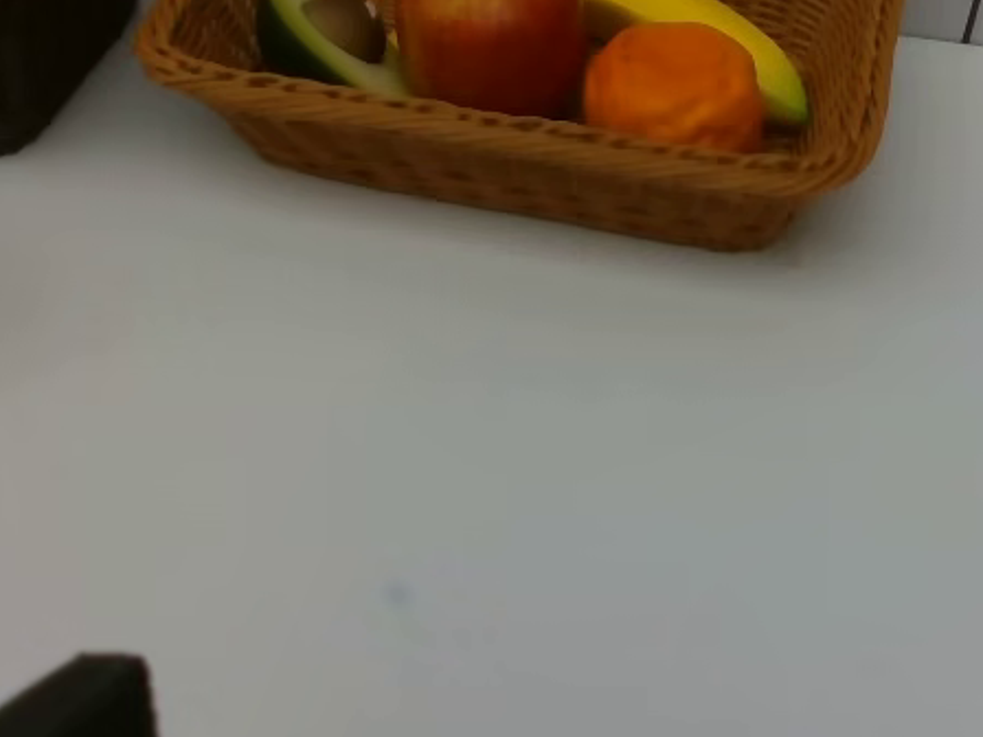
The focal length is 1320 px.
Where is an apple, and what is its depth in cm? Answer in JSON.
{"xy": [488, 20], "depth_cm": 52.2}
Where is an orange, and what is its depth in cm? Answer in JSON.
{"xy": [674, 84], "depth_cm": 51.6}
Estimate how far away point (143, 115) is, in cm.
59.6
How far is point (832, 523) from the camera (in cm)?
46.4
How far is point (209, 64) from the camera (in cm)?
51.0
